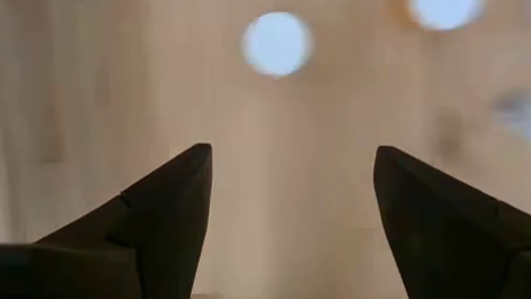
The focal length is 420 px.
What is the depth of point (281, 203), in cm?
37.8
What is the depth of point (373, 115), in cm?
36.0
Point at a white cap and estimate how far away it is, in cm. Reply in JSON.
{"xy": [277, 42], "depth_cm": 29.5}
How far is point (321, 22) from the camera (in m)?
0.35
